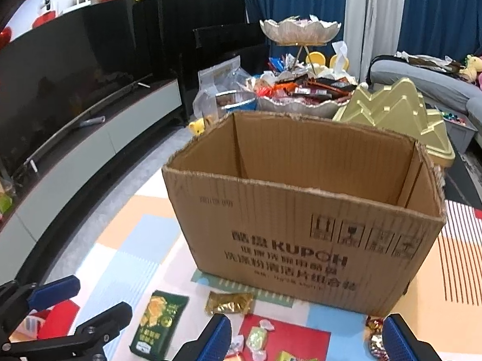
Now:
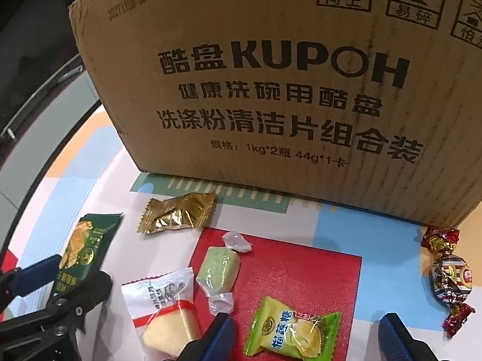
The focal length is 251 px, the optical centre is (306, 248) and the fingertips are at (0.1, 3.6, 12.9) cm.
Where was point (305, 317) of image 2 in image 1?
[301, 360]
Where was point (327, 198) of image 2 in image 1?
[315, 301]
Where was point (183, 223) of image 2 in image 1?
[235, 310]
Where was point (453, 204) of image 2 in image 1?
[379, 306]
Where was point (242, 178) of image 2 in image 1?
[268, 287]
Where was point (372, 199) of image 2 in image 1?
[338, 302]
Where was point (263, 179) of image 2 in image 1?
[280, 290]
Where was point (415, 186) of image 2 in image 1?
[358, 299]
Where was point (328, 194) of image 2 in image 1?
[315, 299]
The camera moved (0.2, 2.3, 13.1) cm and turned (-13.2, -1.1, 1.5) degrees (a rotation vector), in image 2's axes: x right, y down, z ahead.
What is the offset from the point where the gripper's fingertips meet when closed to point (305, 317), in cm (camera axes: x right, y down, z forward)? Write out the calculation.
In image 1: (301, 360)
Lens distortion: too large to triangulate
Depth ≈ 10.6 cm
Right of the camera = (x − centre x) × depth / focal length = (305 − 306) × 10.6 / 251 = 0.0 cm
Down from the camera = (y − centre y) × depth / focal length = (317 − 248) × 10.6 / 251 = 2.9 cm
From the fingertips = (right, down, depth) − fingertips = (0.0, 2.9, 10.6) − (0.1, 3.6, 12.9) = (-0.1, -0.7, -2.3) cm
Would the fingertips close on that exact spot? maybe
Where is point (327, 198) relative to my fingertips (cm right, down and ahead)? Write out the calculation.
In image 1: (315, 301)
Lens distortion: small
Corrected for the turn = (315, 301) rotated by (13.2, 1.1, -1.5) degrees = (320, 242)
Disparity in y = 242 − 198 = 44 px
Pixels from centre = 242 − 248 = -6 px
Depth = (focal length × move down − pixels from centre × move ahead) / disparity = (251 × 2.3 − (-6) × 13.1) / 44 = (577.3 − (-78.6)) / 44 = 655.9 / 44 = 14.9 cm
Right of the camera = (x − centre x) × depth / focal length = (327 − 306) × 14.9 / 251 = 1.2 cm
Down from the camera = (y − centre y) × depth / focal length = (198 − 248) × 14.9 / 251 = -3.0 cm
From the fingertips = (right, down, depth) − fingertips = (1.2, -3.0, 14.9) − (0.1, 3.6, 12.9) = (1.1, -6.6, 2.0) cm
Would the fingertips close on that exact spot? no
